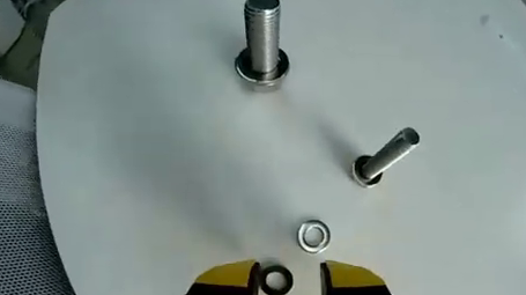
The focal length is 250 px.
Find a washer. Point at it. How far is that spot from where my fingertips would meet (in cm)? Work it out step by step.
Where the fingertips would meet: at (301, 255), depth: about 12.8 cm
Washer: at (311, 225), depth: about 13.4 cm
Ahead = object depth - fingertip depth = 13.4 - 12.8 = 0.6 cm
Right of the fingertips: about 0.6 cm
Down from the fingertips: about -1.6 cm
Distance = sqrt(ahead^2 + right^2 + down^2) = sqrt(0.6^2 + 0.6^2 + (-1.6)^2) = 1.8 cm
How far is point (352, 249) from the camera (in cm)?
13.0
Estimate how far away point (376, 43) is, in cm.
18.7
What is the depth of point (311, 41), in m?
0.182
